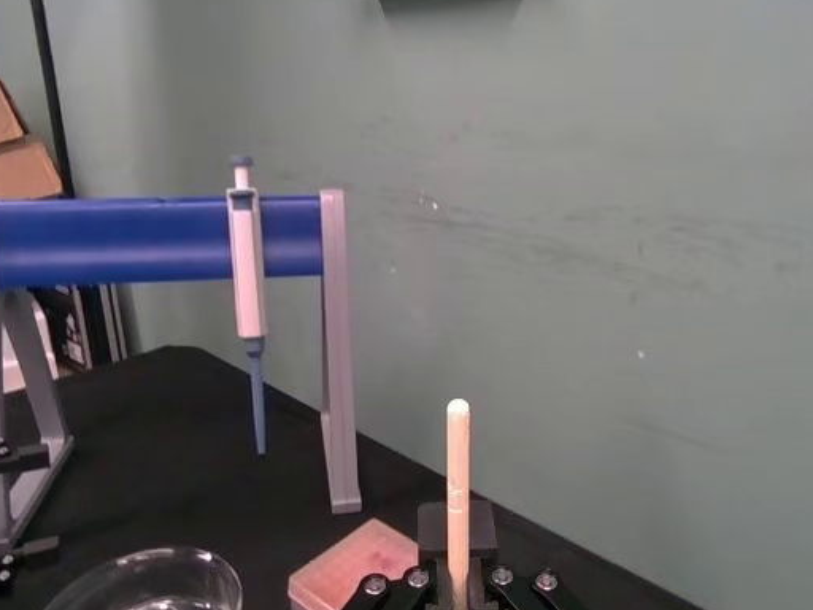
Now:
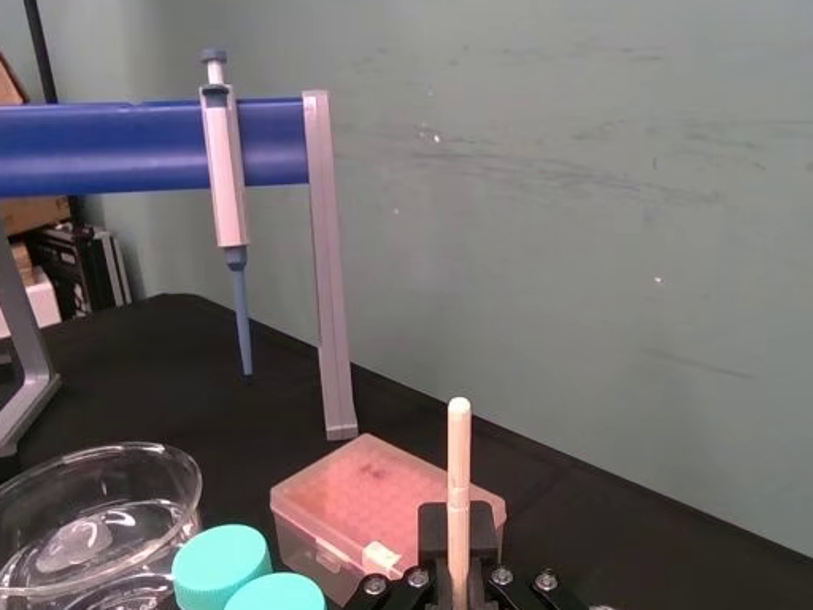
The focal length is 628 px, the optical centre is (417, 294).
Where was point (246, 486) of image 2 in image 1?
[263, 564]
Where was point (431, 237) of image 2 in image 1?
[426, 297]
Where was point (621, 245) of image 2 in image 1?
[607, 321]
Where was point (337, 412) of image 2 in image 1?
[342, 486]
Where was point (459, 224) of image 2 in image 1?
[454, 288]
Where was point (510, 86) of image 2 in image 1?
[506, 166]
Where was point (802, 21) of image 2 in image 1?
[775, 136]
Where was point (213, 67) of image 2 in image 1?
[240, 171]
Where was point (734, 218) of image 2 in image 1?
[711, 305]
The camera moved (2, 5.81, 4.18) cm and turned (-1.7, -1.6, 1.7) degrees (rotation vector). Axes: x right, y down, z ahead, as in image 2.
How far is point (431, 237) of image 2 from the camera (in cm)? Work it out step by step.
Same point in image 1: (426, 297)
Lens distortion: small
Without the rotation = (426, 297) rotated by (1.7, 1.6, -1.7) degrees = (443, 278)
Disparity in y = 278 - 237 = 41 px
Pixels from centre = 278 - 294 = -16 px
Depth = (focal length × move down - pixels from centre × move ahead) / disparity = (628 × 5.81 - (-16) × 4.18) / 41 = (3648.68 - (-66.88)) / 41 = 3715.56 / 41 = 90.6 cm
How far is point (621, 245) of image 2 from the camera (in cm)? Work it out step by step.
Same point in image 1: (607, 321)
Lens distortion: small
Without the rotation = (607, 321) rotated by (1.7, 1.6, -1.7) degrees = (627, 297)
Disparity in y = 297 - 245 = 52 px
Pixels from centre = 297 - 294 = 3 px
Depth = (focal length × move down - pixels from centre × move ahead) / disparity = (628 × 5.81 - 3 × 4.18) / 52 = (3648.68 - 12.54) / 52 = 3636.14 / 52 = 69.9 cm
